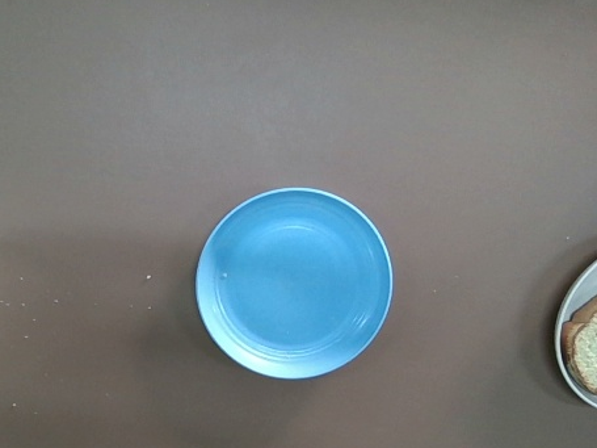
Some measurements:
[request] Give your best guess for how wide the glossy blue plate is. Use centimeters.
[reply] 20 centimeters
